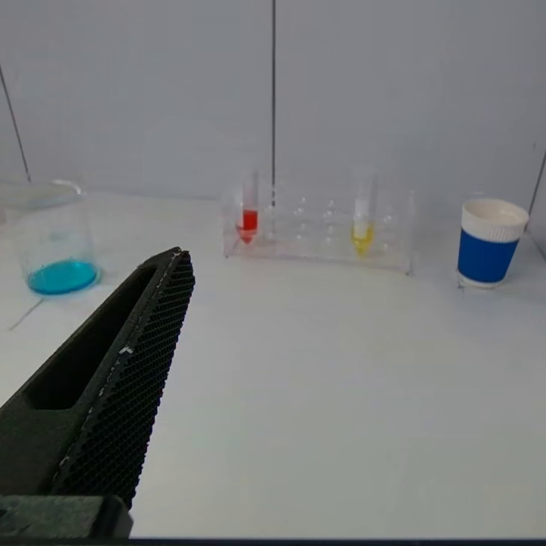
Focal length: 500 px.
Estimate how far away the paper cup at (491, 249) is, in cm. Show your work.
True span: about 10.9 cm
Edge pixels: (488, 287), (496, 200)
Apparent span = sqrt((496 - 488)^2 + (287 - 200)^2) = 87 px
Distance = focal length * true span / apparent span = 500 * 10.9 / 87 = 62.6 cm
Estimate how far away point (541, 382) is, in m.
0.466
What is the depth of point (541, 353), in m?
0.505
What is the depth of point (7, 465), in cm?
6.7
